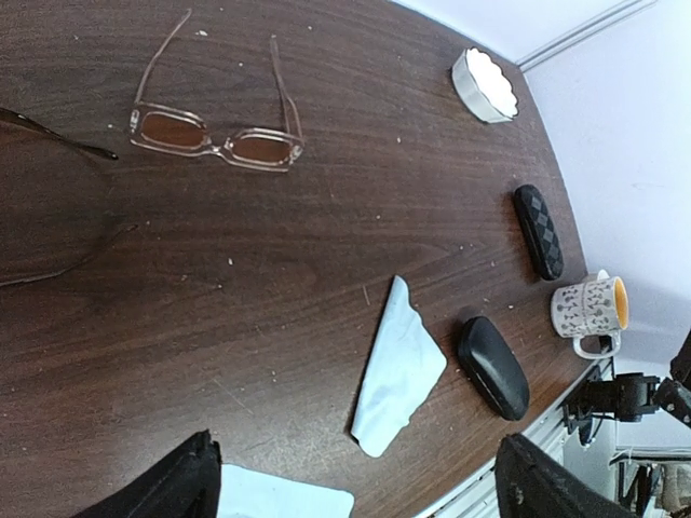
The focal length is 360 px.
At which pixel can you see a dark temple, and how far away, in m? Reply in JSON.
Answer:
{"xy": [59, 139], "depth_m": 0.204}

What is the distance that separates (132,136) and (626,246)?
2.935 ft

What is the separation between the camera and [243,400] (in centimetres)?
25.6

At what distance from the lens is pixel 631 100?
59.0 centimetres

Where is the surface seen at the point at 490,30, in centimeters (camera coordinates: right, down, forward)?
(29.3, -51.7, 63.3)

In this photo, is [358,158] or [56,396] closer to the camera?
[56,396]

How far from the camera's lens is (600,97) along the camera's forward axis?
647 millimetres

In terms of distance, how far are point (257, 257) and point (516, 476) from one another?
249 millimetres

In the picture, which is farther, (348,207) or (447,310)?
(447,310)

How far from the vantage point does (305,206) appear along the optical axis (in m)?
0.322

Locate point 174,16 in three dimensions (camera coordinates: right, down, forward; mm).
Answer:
(-182, -255, 274)

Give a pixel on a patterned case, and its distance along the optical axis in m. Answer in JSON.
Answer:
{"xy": [538, 230], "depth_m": 0.512}

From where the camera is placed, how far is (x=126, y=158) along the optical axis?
236 millimetres

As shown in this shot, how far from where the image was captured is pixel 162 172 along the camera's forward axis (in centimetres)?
25.2

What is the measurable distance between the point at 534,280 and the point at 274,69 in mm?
477

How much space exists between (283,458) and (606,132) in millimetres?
882

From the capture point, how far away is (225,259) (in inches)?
10.66

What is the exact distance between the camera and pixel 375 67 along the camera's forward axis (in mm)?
420

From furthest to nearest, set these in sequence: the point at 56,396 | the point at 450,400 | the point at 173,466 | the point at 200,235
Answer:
the point at 450,400 > the point at 200,235 > the point at 56,396 > the point at 173,466

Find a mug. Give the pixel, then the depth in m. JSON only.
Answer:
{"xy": [590, 309], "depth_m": 0.483}
